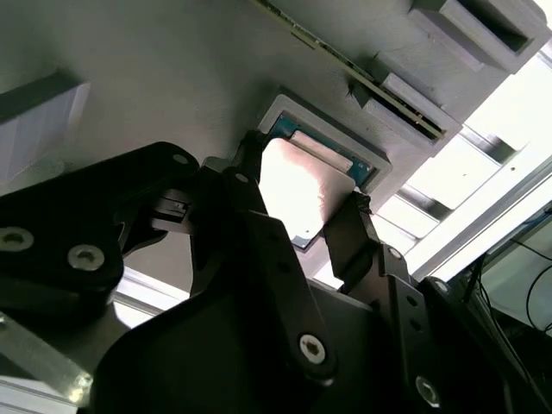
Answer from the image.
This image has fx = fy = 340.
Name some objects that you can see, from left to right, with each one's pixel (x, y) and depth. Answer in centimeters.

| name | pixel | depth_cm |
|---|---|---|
| gray plastic block | [37, 117] | 11.9 |
| gray plastic slot holder | [285, 102] | 13.1 |
| blue circuit board | [285, 127] | 13.6 |
| gray plastic block | [370, 105] | 11.9 |
| gray plastic block | [388, 80] | 11.4 |
| gray plastic slot holder | [389, 81] | 11.4 |
| gray plastic block | [504, 35] | 10.9 |

